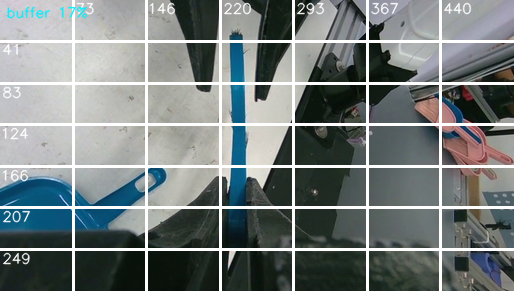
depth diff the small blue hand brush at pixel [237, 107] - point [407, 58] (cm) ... -22.0
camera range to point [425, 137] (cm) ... 72.8
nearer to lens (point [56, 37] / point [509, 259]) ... point [56, 37]
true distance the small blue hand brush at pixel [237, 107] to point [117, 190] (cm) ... 16.7
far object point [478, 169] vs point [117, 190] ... point [478, 169]
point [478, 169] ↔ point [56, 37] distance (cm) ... 94.6
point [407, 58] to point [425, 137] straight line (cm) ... 43.1
